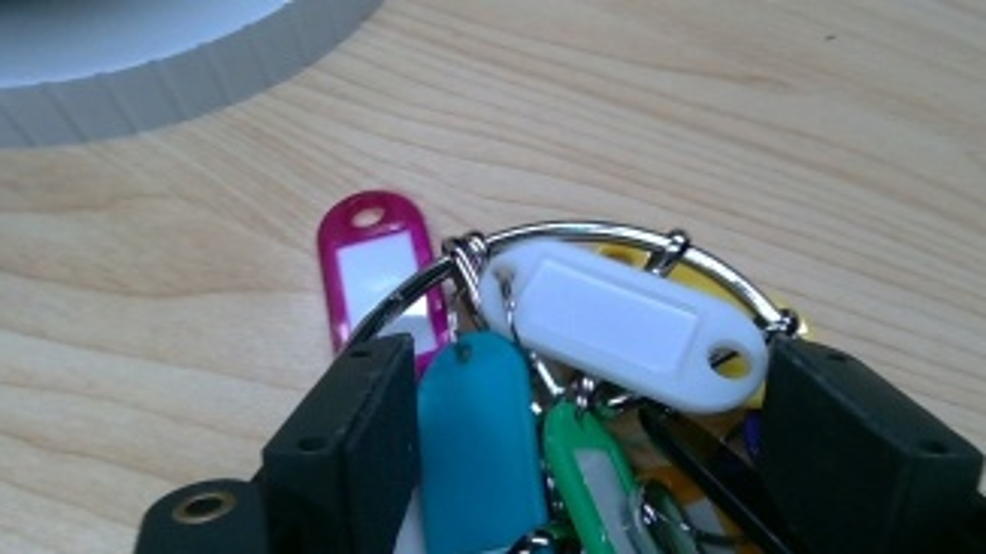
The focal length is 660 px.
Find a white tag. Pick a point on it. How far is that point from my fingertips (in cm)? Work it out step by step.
Where the fingertips would meet: pixel (589, 401), depth ~ 11.2 cm
White tag: pixel (603, 316), depth ~ 10.4 cm
Ahead = object depth - fingertip depth = 10.4 - 11.2 = -0.8 cm
Right of the fingertips ~ 0.2 cm
Down from the fingertips ~ -1.4 cm
Total distance = sqrt(ahead**2 + right**2 + down**2) = sqrt((-0.8)**2 + 0.2**2 + (-1.4)**2) = 1.6 cm
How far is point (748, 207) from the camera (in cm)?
14.3
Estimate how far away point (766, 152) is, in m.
0.151
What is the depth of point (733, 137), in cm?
15.2
